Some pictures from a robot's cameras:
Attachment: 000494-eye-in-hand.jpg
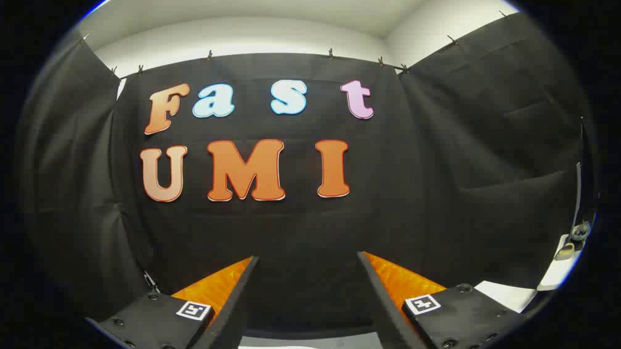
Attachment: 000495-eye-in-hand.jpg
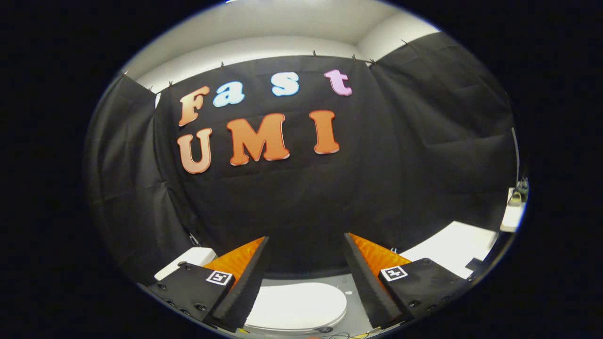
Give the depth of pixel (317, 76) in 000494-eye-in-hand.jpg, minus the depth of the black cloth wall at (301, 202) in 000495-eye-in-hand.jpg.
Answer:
14.7 cm
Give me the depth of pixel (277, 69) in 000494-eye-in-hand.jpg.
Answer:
107.0 cm
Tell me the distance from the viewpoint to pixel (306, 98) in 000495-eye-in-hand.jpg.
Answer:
93.4 cm
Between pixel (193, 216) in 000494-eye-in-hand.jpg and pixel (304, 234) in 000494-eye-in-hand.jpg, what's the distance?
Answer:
56.4 cm
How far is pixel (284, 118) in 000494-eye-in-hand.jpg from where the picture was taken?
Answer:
100.8 cm
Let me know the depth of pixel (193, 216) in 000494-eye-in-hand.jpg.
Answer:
87.1 cm
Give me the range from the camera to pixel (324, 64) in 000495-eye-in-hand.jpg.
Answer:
95.5 cm
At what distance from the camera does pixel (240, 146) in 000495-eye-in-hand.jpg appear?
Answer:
88.4 cm
